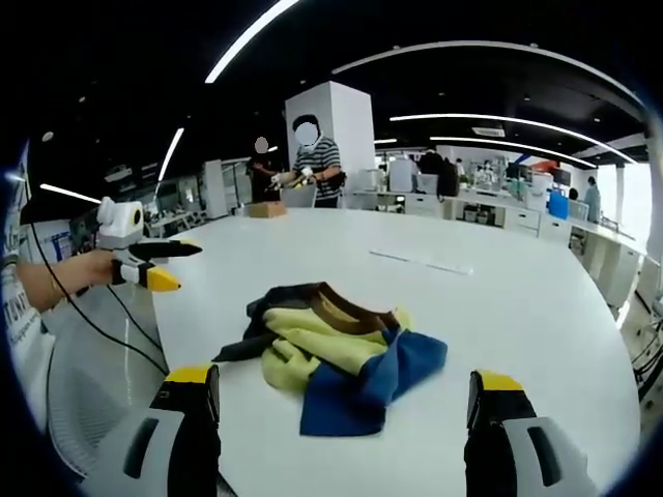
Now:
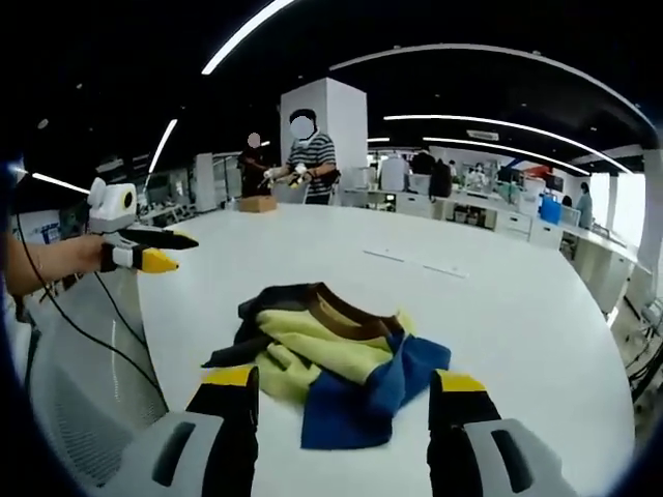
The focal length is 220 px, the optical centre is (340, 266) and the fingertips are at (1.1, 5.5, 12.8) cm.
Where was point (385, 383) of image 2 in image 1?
[378, 374]
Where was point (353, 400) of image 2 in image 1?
[348, 390]
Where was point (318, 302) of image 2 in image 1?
[321, 301]
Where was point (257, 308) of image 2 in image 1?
[264, 306]
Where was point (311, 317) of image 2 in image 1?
[313, 314]
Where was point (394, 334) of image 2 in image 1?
[390, 329]
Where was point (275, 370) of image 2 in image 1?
[278, 363]
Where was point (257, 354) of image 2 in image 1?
[264, 349]
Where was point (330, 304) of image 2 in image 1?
[332, 302]
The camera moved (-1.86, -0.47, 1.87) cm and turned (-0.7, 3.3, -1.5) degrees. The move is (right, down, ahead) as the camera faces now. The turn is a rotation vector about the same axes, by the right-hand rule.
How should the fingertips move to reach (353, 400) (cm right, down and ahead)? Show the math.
In image 1: (348, 390)
Lens distortion: significant, but it mostly cancels in the depth
Without the rotation = (348, 390) rotated by (0.7, -3.3, 1.5) degrees = (332, 386)
Disparity in x = 332 − 353 = -21 px
Pixels from centre = 332 − 340 = -8 px
Depth = (focal length × move right − pixels from centre × move ahead) / disparity = (220 × (-1.86) − (-8) × 1.87) / (-21) = (-409.2 − (-14.96)) / (-21) = -394.24 / (-21) = 18.8 cm
Right of the camera ≈ 1.3 cm
Down from the camera ≈ 13.2 cm
Offset = (right, down, depth) − fingertips = (1.3, 13.2, 18.8) − (1.1, 5.5, 12.8) = (0.2, 7.7, 6.0) cm
Would the fingertips close on that exact spot? no
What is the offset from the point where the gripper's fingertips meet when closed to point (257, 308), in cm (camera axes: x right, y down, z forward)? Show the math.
In image 1: (264, 306)
Lens distortion: small
Without the rotation = (264, 306) rotated by (0.7, -3.3, 1.5) degrees = (249, 302)
Disparity in x = 249 − 257 = -8 px, too small to triangulate
Depth by eye ≈ 29.1 cm
Right of the camera ≈ -11.7 cm
Down from the camera ≈ 5.8 cm
Offset = (right, down, depth) − fingertips = (-11.7, 5.8, 29.1) − (1.1, 5.5, 12.8) = (-12.8, 0.3, 16.3) cm
Would the fingertips close on that exact spot? no
